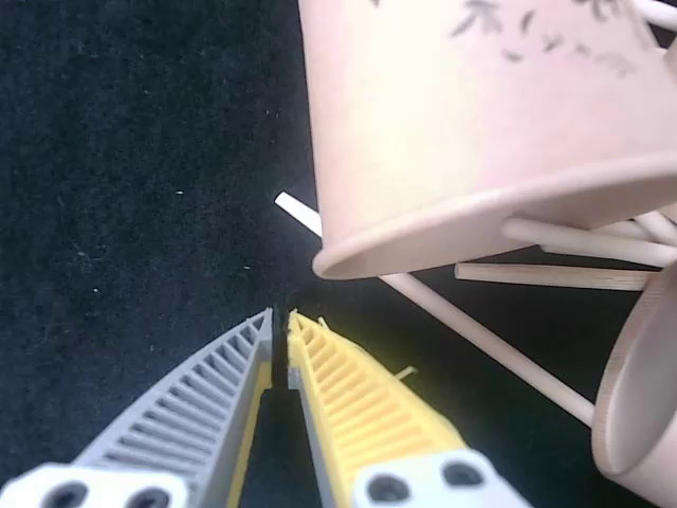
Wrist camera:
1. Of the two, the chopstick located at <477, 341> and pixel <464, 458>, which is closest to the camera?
pixel <464, 458>
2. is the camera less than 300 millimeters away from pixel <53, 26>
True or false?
true
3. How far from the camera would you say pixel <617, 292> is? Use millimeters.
139 millimeters
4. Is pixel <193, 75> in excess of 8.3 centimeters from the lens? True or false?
true
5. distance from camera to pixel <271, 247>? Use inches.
5.7 inches
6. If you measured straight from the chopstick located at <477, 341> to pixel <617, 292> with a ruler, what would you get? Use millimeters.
43 millimeters
